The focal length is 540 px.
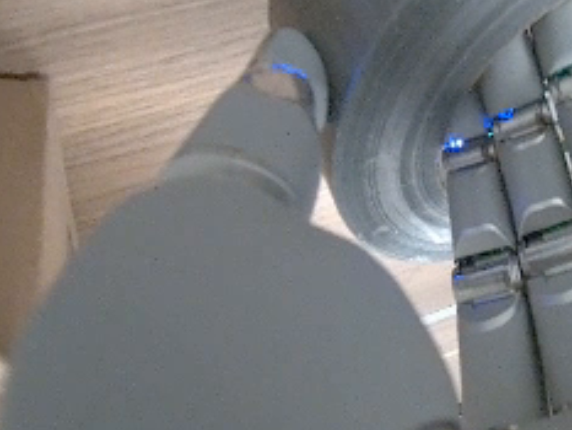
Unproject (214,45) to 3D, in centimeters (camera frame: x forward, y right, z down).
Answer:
(27.1, -2.7, -6.8)

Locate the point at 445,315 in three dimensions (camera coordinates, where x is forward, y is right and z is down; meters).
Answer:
(0.502, 0.151, 0.089)

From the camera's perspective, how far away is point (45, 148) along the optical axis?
24.6 centimetres

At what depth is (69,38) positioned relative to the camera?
26.2cm

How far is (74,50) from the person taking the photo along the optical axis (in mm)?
266

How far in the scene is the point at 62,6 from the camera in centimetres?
25.3

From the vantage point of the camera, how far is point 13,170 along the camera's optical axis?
9.28 inches

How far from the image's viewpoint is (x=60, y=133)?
0.966 ft

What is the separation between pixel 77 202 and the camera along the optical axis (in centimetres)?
32.6

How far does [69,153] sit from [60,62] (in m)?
0.047

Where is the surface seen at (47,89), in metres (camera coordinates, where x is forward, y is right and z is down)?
(0.266, -0.089, -0.045)

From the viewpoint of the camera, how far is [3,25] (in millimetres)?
257

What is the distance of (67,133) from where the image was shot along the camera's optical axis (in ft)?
0.968
